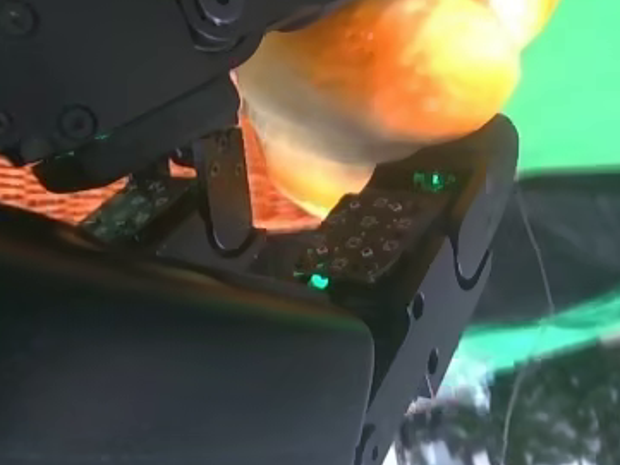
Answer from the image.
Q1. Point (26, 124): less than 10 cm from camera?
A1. yes

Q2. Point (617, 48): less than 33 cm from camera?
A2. no

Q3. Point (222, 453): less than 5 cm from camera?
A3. no

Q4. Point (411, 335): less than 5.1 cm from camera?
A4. no

